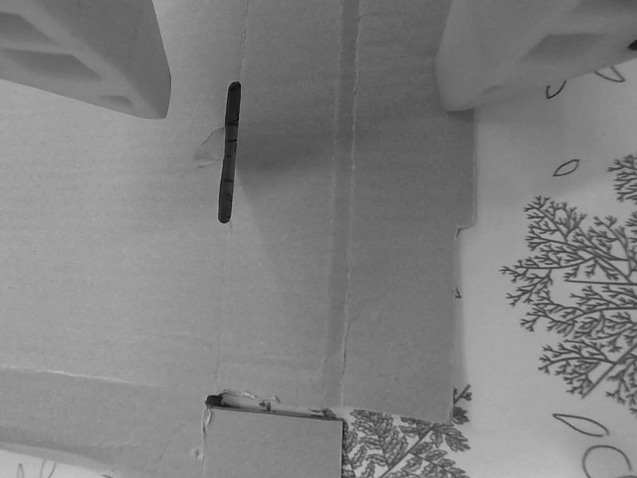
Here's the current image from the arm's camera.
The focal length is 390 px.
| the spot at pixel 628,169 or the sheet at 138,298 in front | The spot at pixel 628,169. |
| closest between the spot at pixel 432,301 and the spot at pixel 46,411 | The spot at pixel 432,301. |
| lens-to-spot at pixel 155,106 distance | 0.084 metres. |
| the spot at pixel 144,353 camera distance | 0.110 metres. |
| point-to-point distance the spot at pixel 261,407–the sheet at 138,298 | 0.047 metres. |
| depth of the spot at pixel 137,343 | 0.111 metres. |
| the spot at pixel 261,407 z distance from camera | 0.101 metres. |
